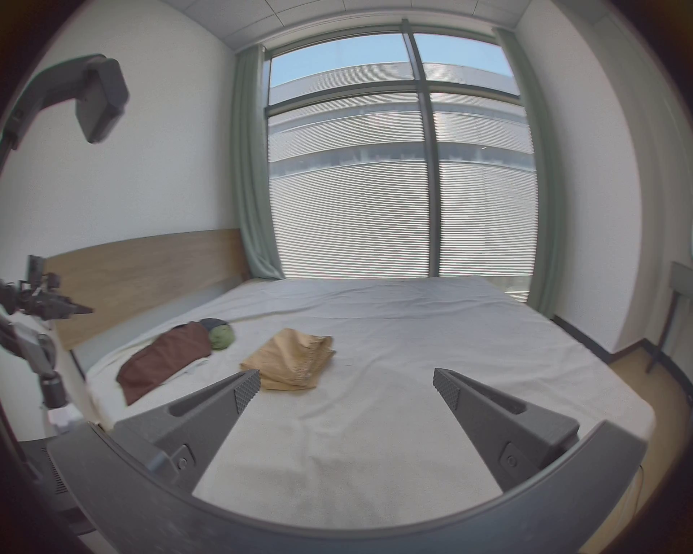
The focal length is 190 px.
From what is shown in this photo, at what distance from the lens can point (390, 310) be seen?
0.861 meters

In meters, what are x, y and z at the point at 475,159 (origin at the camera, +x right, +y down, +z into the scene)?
(1.033, -0.932, 1.143)

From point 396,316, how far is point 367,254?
2.649 ft

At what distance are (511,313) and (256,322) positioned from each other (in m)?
1.197

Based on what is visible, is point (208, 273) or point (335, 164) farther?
point (335, 164)

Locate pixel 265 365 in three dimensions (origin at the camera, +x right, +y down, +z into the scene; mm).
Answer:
(-224, 248, 470)

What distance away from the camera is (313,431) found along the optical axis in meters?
0.314

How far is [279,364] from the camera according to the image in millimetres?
472

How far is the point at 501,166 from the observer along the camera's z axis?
110.3 cm

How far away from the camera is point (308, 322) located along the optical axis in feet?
2.622

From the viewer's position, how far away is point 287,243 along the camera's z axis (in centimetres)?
155.8

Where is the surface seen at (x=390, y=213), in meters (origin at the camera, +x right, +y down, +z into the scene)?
(0.356, -0.513, 1.431)

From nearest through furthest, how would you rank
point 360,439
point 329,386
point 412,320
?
point 360,439
point 329,386
point 412,320

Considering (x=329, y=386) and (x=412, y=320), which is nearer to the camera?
(x=329, y=386)

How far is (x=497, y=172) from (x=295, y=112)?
5.998 feet

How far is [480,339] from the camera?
551mm

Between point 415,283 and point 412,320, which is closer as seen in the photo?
point 412,320

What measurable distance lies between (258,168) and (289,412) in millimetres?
1654

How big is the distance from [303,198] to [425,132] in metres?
1.129

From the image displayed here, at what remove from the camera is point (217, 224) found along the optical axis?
1280 millimetres

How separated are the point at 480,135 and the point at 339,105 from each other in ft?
4.010

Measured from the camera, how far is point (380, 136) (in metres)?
1.285

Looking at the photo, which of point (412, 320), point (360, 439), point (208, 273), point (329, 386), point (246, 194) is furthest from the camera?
point (246, 194)
